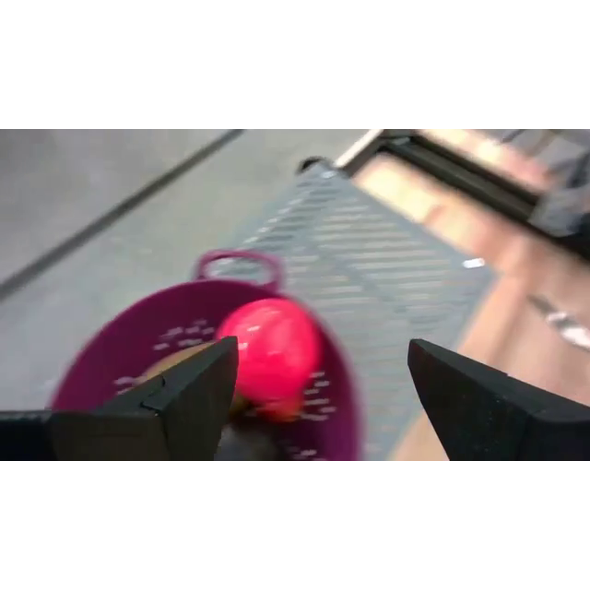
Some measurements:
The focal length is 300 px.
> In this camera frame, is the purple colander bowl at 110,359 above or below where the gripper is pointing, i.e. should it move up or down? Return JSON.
{"answer": "down"}
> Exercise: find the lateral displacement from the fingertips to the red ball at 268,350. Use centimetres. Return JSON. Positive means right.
{"right_cm": -2.4}
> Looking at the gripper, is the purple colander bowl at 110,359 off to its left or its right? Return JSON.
{"answer": "left"}
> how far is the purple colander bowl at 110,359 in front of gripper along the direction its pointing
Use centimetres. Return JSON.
{"answer_cm": 4.7}
